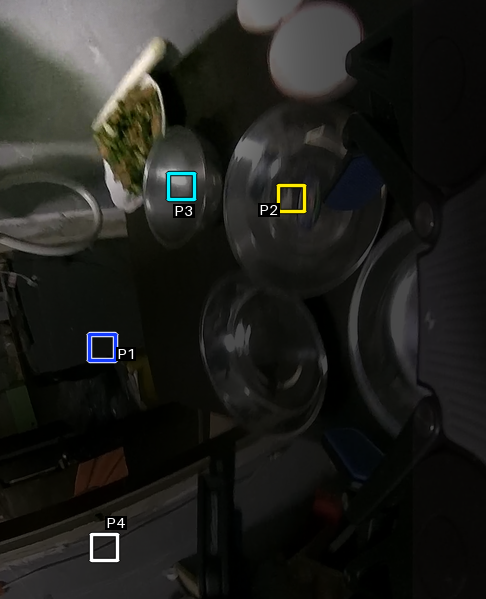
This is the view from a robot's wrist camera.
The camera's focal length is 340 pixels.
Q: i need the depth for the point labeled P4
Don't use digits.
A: Sixty-seven centimetres.
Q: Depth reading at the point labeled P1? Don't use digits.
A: One hundred twelve centimetres.
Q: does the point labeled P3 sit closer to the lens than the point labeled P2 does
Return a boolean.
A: False
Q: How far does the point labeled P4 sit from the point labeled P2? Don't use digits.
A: Ninety-two centimetres.
